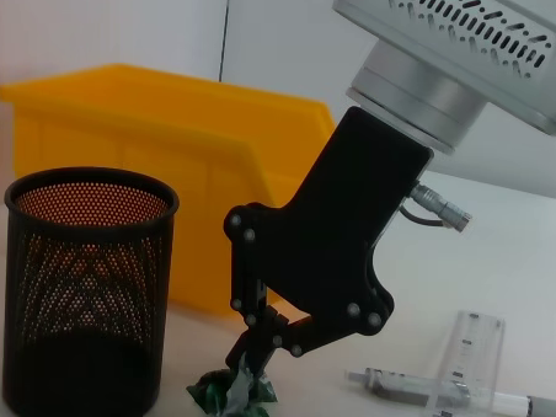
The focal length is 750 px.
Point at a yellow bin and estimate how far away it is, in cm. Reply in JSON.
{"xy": [228, 145], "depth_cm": 41.6}
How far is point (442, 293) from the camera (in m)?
0.52
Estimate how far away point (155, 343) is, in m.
0.36
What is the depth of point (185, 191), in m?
0.44
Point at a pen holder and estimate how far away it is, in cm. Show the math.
Location: (89, 229)
Edge pixels: (6, 291), (166, 293)
Apparent size = sqrt((166 - 6)^2 + (293 - 291)^2) = 160 px
Physical size ≈ 7.3 cm
Distance from the camera = focal length * physical size / apparent size = 750 * 7.3 / 160 = 34.2 cm
